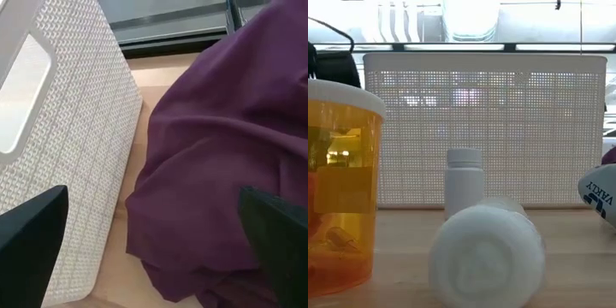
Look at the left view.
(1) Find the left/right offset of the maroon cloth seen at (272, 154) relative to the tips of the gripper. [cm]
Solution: Right by 8.9 centimetres
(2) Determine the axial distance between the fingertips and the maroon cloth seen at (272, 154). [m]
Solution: 0.090 metres
